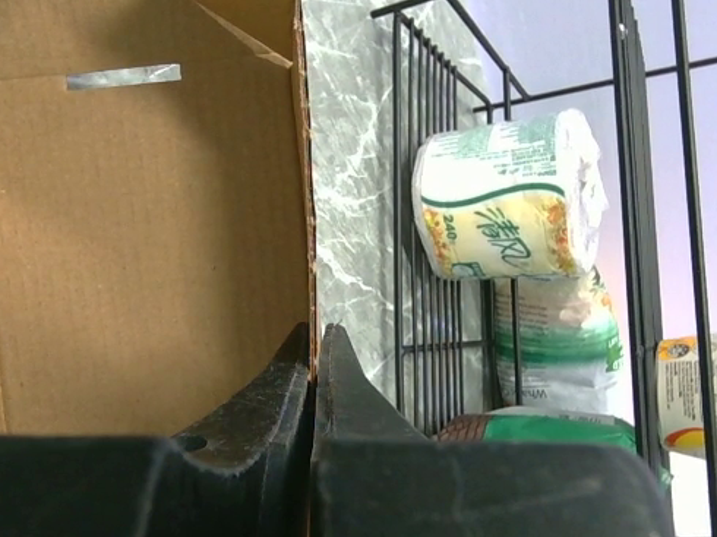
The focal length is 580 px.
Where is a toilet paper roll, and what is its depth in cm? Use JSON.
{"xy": [508, 195], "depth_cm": 32.8}
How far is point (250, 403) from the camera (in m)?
0.092
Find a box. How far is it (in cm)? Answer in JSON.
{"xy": [85, 261], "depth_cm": 16.4}
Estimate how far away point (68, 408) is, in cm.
16.5
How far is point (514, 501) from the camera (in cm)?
3.2
